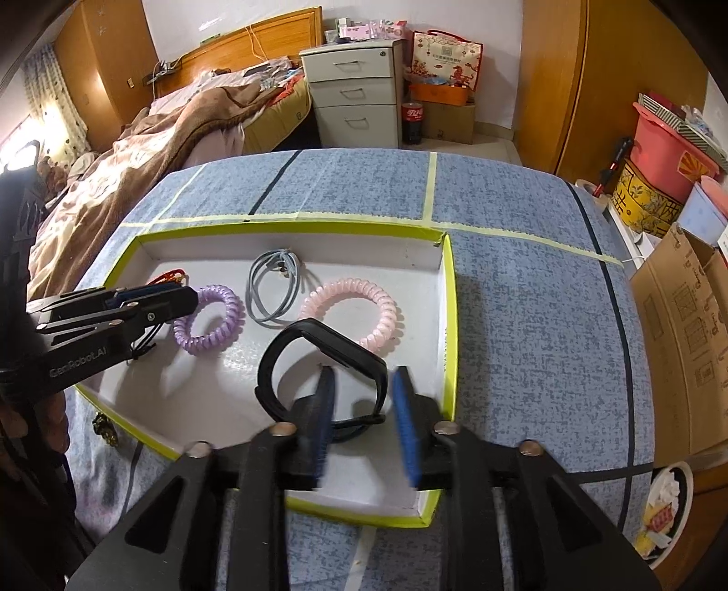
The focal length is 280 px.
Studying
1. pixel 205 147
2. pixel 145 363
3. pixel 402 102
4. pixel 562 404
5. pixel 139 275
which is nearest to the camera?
pixel 562 404

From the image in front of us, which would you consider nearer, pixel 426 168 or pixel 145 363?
pixel 145 363

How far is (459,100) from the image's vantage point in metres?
1.05

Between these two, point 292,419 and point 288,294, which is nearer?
point 292,419

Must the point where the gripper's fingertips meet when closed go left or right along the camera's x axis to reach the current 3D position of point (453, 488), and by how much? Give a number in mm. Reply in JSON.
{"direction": "right", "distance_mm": 21}

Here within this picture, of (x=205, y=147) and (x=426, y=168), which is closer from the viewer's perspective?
(x=426, y=168)

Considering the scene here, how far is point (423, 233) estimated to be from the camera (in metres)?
0.16

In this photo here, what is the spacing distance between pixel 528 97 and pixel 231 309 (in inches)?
54.93

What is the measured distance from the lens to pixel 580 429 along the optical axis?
10.9cm

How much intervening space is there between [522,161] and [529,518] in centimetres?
147.2

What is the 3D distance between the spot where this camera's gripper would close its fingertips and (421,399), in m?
0.04

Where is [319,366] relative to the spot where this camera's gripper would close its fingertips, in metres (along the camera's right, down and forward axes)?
(-0.024, -0.003, 0.019)

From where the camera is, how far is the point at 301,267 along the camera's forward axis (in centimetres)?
18.8

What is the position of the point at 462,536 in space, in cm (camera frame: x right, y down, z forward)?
(2.1, 4.7, 4.0)

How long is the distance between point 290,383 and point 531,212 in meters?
0.23

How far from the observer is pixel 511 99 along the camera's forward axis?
1.07 meters

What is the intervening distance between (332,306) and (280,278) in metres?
0.05

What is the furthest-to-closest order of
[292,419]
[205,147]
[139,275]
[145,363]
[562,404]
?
1. [205,147]
2. [139,275]
3. [145,363]
4. [562,404]
5. [292,419]

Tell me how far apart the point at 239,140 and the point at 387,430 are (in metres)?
0.93

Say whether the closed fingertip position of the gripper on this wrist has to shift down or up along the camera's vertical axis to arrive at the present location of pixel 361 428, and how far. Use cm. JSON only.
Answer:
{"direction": "down", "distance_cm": 2.0}

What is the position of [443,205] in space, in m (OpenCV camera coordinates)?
(0.066, -0.082, 0.211)

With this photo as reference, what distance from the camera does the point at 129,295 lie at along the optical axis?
0.14 metres

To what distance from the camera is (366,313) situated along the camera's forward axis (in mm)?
164

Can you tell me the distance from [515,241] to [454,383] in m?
0.14

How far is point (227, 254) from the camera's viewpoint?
0.655 ft

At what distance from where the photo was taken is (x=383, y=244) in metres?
0.17

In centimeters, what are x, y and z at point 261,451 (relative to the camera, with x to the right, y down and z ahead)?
(-2.8, 4.0, 6.6)
